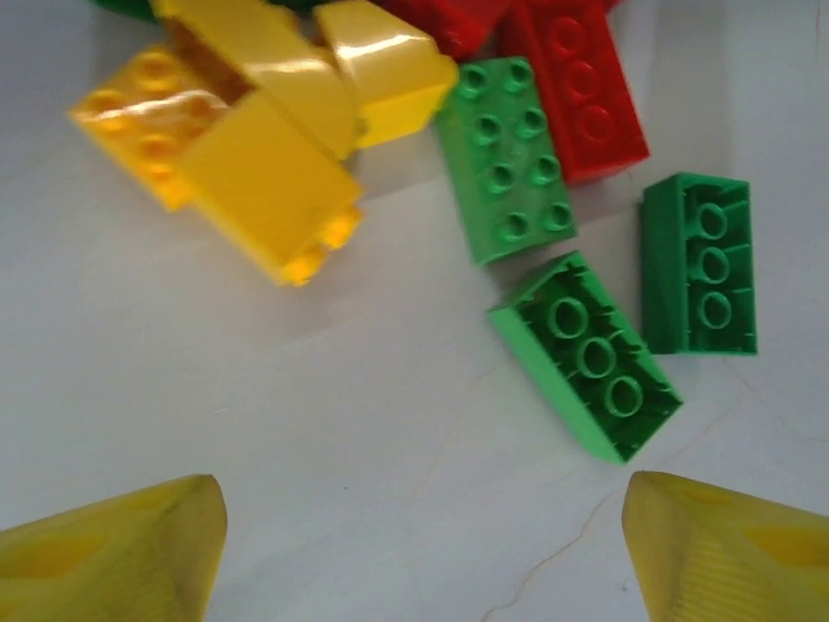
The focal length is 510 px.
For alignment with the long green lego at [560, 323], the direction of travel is right.
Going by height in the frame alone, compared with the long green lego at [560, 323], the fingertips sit lower.
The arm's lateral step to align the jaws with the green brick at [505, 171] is 1 in to the right.
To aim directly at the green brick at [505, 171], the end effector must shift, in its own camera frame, up.
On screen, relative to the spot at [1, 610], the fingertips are higher.
